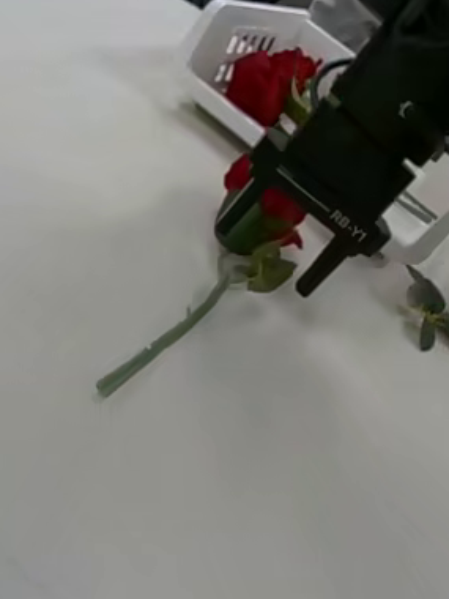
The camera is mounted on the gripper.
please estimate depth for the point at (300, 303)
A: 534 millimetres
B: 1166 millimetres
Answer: A
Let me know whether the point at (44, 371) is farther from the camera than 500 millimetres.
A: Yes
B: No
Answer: B
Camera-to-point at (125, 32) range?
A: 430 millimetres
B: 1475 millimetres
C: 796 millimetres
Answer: C
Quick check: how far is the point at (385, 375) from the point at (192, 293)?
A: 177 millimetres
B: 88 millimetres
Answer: A
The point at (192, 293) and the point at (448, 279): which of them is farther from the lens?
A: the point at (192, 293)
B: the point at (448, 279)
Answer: B
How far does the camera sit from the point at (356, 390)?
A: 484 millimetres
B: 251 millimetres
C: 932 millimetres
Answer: A
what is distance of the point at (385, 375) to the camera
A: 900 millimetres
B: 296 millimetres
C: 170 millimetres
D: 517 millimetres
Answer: D
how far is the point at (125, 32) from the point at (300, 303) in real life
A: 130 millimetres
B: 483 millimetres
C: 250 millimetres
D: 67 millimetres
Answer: B
